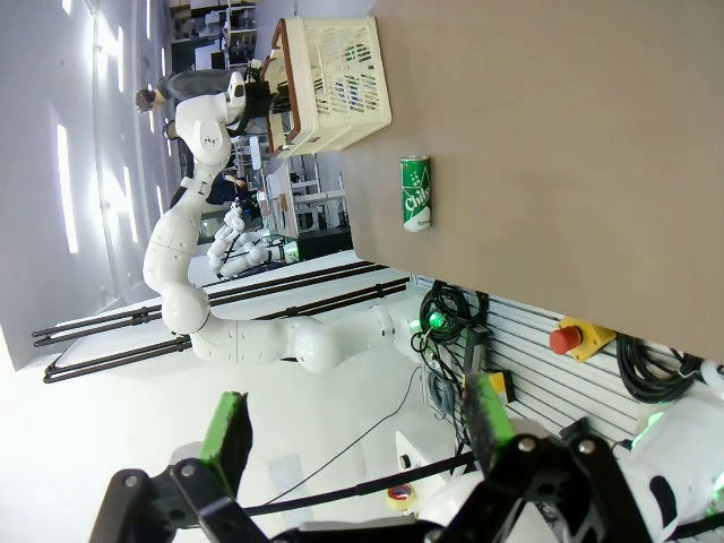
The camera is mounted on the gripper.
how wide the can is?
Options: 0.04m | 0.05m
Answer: 0.05m
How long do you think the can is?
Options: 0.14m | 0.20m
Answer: 0.14m
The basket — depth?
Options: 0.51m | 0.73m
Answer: 0.73m
